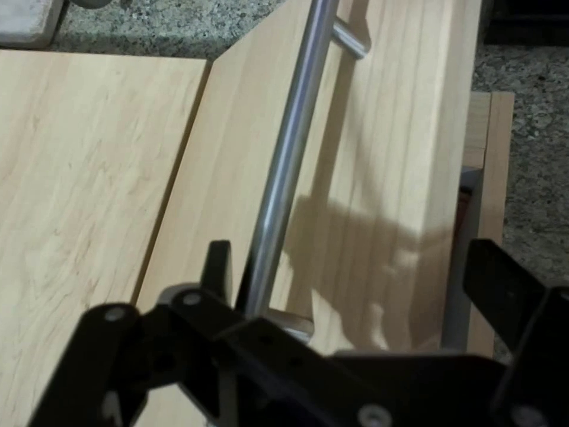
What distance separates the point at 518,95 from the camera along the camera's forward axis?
638 mm

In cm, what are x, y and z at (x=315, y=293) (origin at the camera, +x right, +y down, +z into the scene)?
(1.2, 3.2, 17.6)

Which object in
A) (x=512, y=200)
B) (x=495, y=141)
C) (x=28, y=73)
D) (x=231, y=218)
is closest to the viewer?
(x=231, y=218)

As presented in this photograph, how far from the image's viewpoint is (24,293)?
352 mm

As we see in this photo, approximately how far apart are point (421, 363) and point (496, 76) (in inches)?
26.48

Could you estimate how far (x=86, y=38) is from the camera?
87.3cm

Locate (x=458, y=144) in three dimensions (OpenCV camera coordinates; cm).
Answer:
(6.3, -2.5, 16.0)

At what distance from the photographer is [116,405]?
8.4cm

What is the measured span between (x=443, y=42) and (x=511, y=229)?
471 millimetres

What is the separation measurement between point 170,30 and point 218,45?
11.4 centimetres

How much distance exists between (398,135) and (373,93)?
0.095ft

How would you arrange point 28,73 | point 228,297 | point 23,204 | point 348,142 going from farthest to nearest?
point 28,73
point 23,204
point 348,142
point 228,297

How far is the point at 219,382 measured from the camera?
3.81 inches

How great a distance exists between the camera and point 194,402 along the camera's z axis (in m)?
0.110

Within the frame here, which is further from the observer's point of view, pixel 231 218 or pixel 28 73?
pixel 28 73

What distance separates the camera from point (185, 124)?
0.377 metres

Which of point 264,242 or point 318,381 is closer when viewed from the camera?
point 318,381

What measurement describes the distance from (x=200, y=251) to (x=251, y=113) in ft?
0.318

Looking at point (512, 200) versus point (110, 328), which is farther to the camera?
point (512, 200)

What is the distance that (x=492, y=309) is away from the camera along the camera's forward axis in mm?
144

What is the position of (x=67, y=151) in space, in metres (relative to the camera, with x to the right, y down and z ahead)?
(-0.200, -0.057, 0.393)

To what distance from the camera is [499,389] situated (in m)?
0.079

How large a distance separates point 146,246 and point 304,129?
220 millimetres
